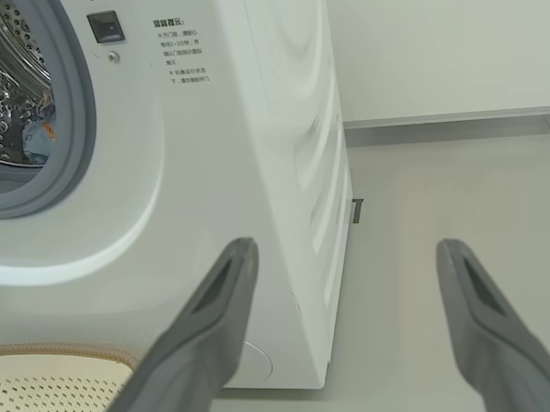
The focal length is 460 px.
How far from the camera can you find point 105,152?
1.399 feet

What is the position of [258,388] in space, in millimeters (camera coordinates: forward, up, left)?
(574, -233, 22)

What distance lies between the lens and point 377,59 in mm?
963

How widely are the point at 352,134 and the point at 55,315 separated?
2.773 ft

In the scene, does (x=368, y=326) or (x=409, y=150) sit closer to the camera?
(x=368, y=326)

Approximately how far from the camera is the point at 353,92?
1.012m

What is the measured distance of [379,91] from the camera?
3.281 feet

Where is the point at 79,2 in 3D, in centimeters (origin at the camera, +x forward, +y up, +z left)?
(35.6, 14.6, 13.9)

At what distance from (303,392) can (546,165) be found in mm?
702

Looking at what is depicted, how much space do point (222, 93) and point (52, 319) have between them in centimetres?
37.1

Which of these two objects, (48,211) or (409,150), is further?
(409,150)

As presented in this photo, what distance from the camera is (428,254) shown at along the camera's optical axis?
2.485 feet

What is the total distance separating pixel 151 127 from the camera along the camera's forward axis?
395 millimetres

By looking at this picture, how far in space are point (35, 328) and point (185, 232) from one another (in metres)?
0.277

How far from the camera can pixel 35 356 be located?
22.04 inches

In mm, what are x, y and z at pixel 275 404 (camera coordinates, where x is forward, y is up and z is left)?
(584, -260, 1)

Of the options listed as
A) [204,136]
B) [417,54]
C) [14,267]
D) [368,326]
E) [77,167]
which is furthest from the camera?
[417,54]

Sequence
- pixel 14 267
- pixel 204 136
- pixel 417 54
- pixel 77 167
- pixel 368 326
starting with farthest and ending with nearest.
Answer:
pixel 417 54
pixel 368 326
pixel 14 267
pixel 77 167
pixel 204 136

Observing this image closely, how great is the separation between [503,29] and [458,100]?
16.3 cm

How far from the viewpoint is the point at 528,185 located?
86.2cm

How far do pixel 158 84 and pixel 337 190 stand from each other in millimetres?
436

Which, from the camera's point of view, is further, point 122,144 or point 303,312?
point 303,312

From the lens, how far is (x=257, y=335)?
1.660 ft
